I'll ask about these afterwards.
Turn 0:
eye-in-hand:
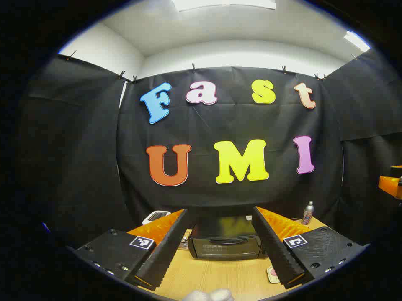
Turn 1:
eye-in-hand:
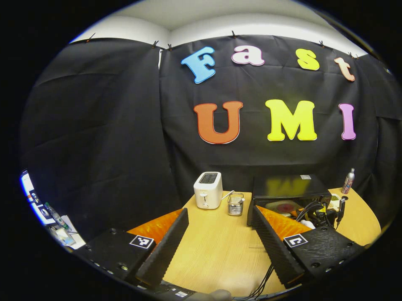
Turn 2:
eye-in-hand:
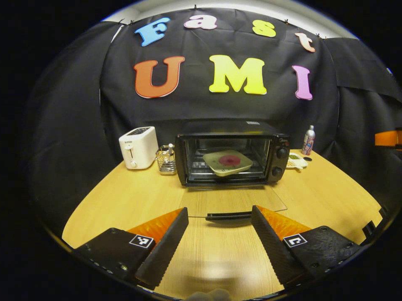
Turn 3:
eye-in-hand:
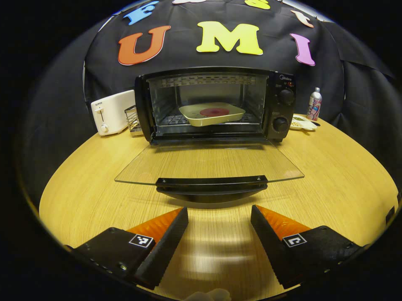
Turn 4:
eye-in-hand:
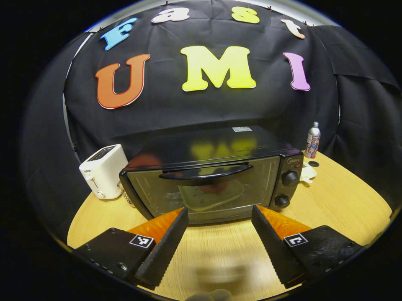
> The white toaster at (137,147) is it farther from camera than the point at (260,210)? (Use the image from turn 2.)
yes
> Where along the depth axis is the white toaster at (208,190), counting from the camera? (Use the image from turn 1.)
It's roughly 58.0 centimeters from the lens.
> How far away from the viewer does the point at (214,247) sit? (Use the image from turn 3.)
Estimated at 11.0 centimeters.
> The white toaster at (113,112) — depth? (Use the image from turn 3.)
About 36.3 centimeters.
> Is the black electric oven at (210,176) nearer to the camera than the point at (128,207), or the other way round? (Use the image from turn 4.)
It looks like the black electric oven at (210,176) is nearer.
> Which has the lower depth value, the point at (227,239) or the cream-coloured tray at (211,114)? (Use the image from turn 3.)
Going with the point at (227,239).
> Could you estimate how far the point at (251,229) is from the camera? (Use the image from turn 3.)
12.4 centimeters, roughly.
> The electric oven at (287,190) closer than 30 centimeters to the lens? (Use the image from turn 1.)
no
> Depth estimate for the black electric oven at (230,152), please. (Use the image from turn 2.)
Approximately 48.0 centimeters.
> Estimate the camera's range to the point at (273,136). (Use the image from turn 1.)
Around 67.6 centimeters.
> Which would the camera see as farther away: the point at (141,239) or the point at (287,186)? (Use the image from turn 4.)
The point at (287,186) is further away.
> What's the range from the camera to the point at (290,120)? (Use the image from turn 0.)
Looks like 72.0 centimeters.
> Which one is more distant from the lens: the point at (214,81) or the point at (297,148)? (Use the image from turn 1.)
The point at (214,81) is the farther one.
